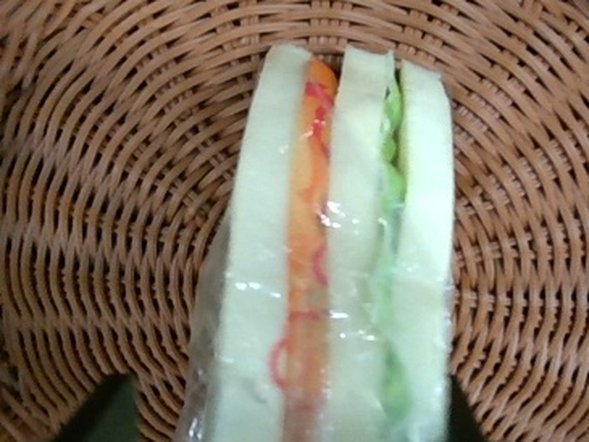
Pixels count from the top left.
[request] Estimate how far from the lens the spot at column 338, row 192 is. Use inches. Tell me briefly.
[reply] About 5.3 inches.
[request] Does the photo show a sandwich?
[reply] yes
